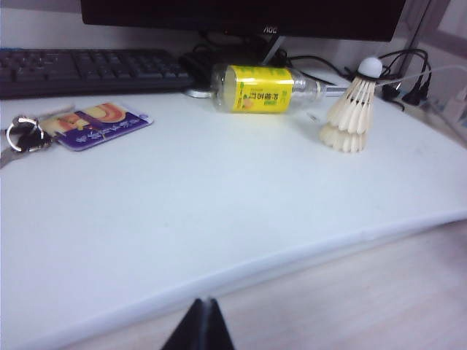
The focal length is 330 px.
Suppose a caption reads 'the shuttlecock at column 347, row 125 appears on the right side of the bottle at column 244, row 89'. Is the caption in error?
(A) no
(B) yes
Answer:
A
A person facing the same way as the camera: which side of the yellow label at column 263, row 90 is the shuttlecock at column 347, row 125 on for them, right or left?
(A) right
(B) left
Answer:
A
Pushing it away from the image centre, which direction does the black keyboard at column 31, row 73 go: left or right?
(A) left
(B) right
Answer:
A
